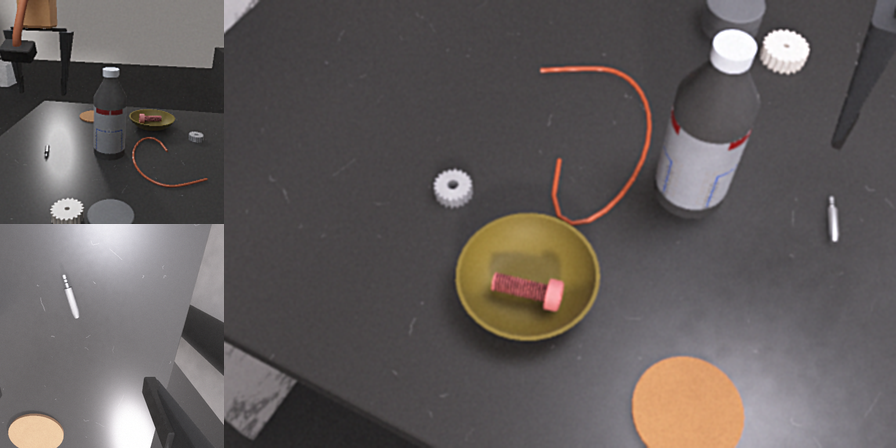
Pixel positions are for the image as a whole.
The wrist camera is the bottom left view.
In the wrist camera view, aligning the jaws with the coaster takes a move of 0.076m left and 0.189m down.
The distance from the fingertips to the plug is 0.115m.
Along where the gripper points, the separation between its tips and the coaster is 0.116m.
